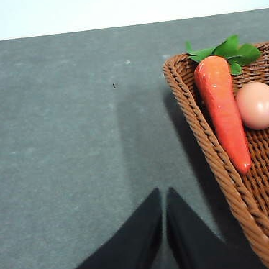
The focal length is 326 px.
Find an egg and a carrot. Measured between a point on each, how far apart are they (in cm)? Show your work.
Egg: at (258, 104), depth ≈ 32.3 cm
Carrot: at (222, 107), depth ≈ 31.9 cm
Gap across the image ≈ 3.6 cm
Depth gap = 32.3 - 31.9 = 0.4 cm
Distance = sqrt(gap across the image^2 + depth gap^2) = sqrt(3.6^2 + 0.4^2) = 3.6 cm
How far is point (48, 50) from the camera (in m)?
0.632
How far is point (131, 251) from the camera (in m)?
0.079
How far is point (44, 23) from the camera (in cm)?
68.2
